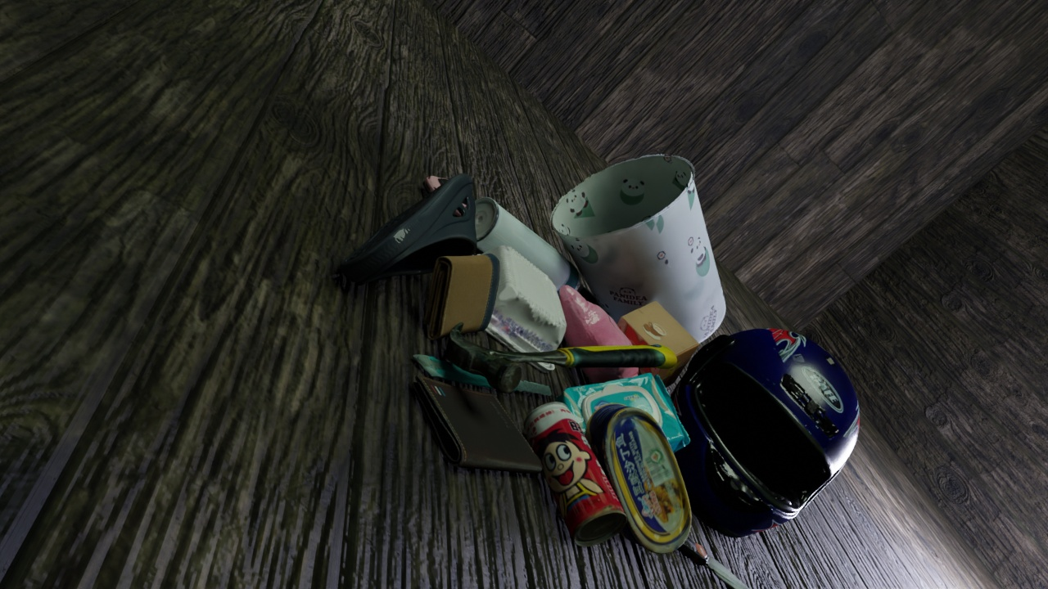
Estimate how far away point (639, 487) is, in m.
0.714
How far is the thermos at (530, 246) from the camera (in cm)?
107.9
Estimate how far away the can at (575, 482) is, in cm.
71.4
